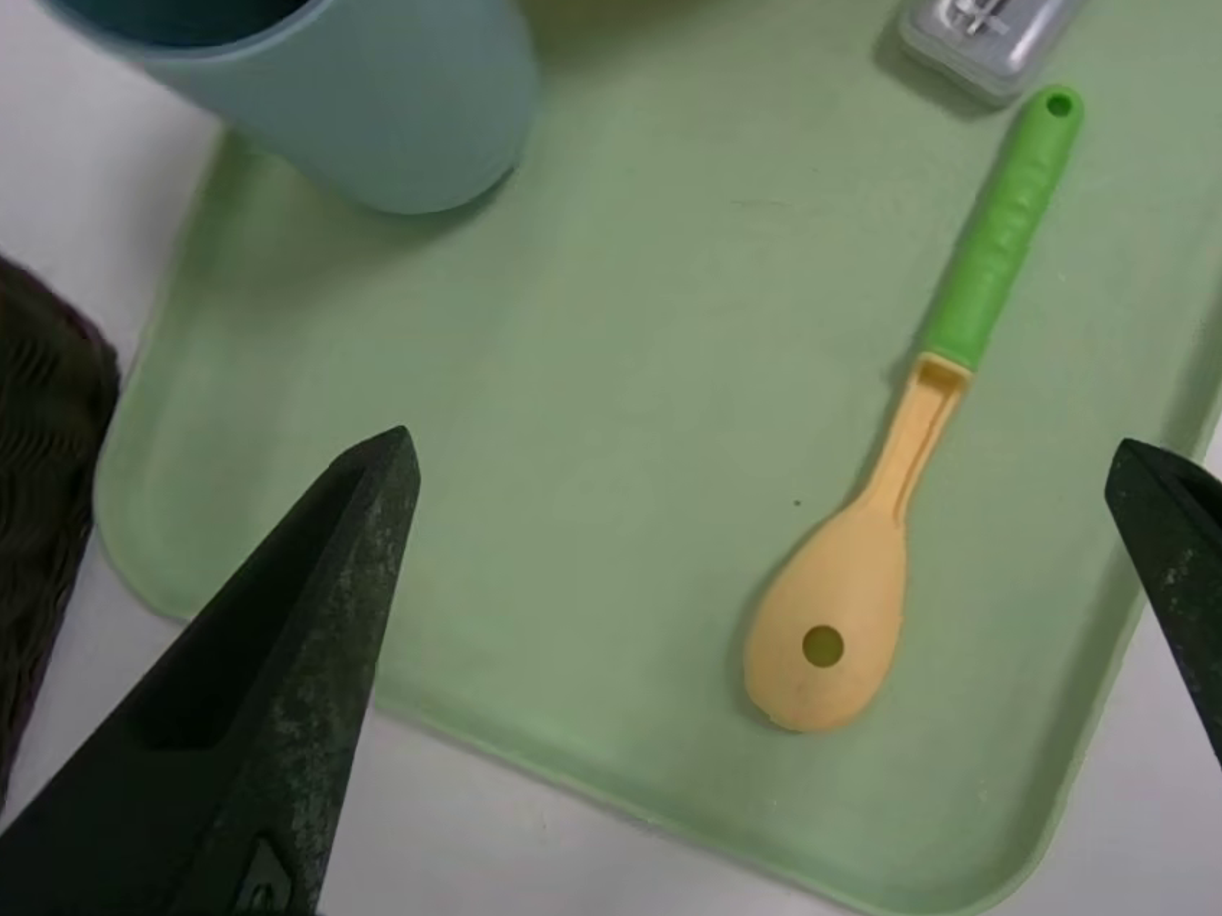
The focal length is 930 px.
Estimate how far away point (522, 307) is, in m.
0.252
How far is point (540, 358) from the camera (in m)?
0.251
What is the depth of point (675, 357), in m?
0.247
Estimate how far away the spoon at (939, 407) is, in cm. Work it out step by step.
Actual span ≈ 16.6 cm
Endpoints: (781, 724), (1080, 125)
Span in the image = sqrt((1080 - 781)^2 + (724 - 125)^2) = 669 px
Depth = focal length * actual span / span in the image = 930 * 16.6 / 669 = 23.1 cm
